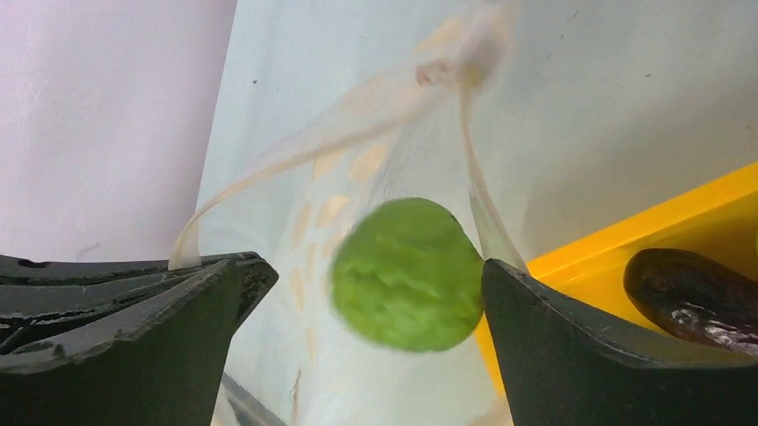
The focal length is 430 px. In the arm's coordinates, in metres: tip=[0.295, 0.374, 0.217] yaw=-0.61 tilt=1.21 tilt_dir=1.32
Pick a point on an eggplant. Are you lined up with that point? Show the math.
Eggplant: at (701, 303)
Going straight down, the gripper lands at: (365, 270)
Offset right in the image ≈ 0.080 m
Offset up in the image ≈ -0.013 m
Image right, in the arm's axes = (cos(yaw), sin(yaw)) = (cos(-0.61), sin(-0.61)) = (0.820, -0.573)
Image up, in the arm's axes = (-sin(yaw), cos(yaw)) = (0.573, 0.820)
Move = offset right × image right + offset up × image up = 0.080 × (0.820, -0.573) + (-0.013) × (0.573, 0.820) = (0.058, -0.056) m
Goal = tip + move = (0.295, 0.374) + (0.058, -0.056) = (0.353, 0.318) m
Distance to move = √(0.058² + (-0.056)²) = 0.081 m
Lined up (within 0.02 m)? 0.081 ≥ 0.02, so no
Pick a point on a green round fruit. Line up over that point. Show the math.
Green round fruit: at (407, 273)
Going straight down, the gripper lands at: (365, 270)
Offset right in the image ≈ 0.015 m
Offset up in the image ≈ -0.002 m
Image right, in the arm's axes = (cos(yaw), sin(yaw)) = (cos(-0.61), sin(-0.61)) = (0.820, -0.573)
Image up, in the arm's axes = (-sin(yaw), cos(yaw)) = (0.573, 0.820)
Move = offset right × image right + offset up × image up = 0.015 × (0.820, -0.573) + (-0.002) × (0.573, 0.820) = (0.011, -0.010) m
Goal = tip + move = (0.295, 0.374) + (0.011, -0.010) = (0.306, 0.364) m
Distance to move = √(0.011² + (-0.010)²) = 0.015 m
Already lined up (within 0.02 m)? 0.015 < 0.02, so yes
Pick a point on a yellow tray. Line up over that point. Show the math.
Yellow tray: at (632, 224)
Going straight down, the gripper lands at: (365, 270)
Offset right in the image ≈ 0.059 m
Offset up in the image ≈ 0.027 m
Image right, in the arm's axes = (cos(yaw), sin(yaw)) = (cos(-0.61), sin(-0.61)) = (0.820, -0.573)
Image up, in the arm's axes = (-sin(yaw), cos(yaw)) = (0.573, 0.820)
Move = offset right × image right + offset up × image up = 0.059 × (0.820, -0.573) + 0.027 × (0.573, 0.820) = (0.064, -0.012) m
Goal = tip + move = (0.295, 0.374) + (0.064, -0.012) = (0.359, 0.362) m
Distance to move = √(0.064² + (-0.012)²) = 0.065 m
Already lined up (within 0.02 m)? 0.065 ≥ 0.02, so no
